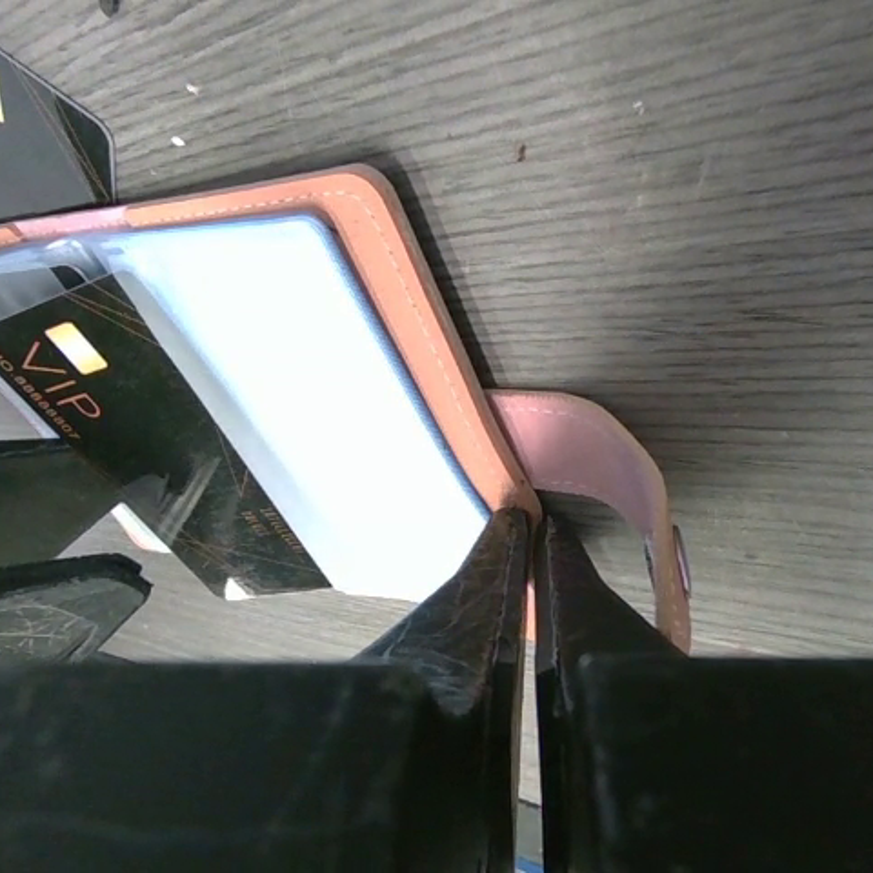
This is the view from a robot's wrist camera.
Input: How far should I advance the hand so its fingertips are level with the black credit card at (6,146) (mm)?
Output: 51
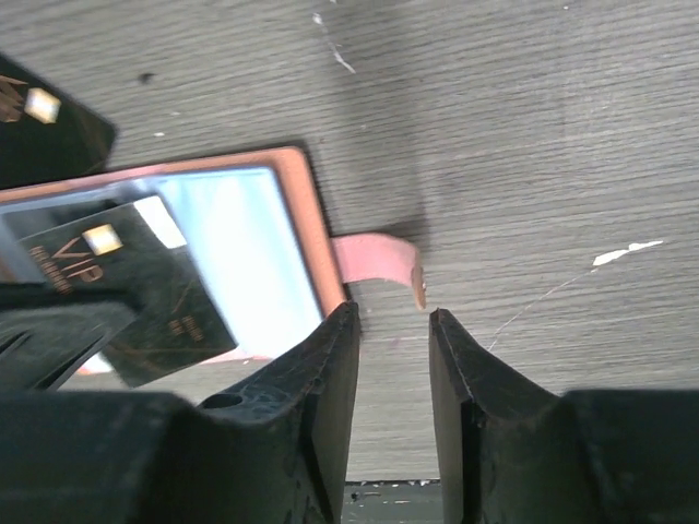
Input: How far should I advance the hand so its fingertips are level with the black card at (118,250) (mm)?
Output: 44
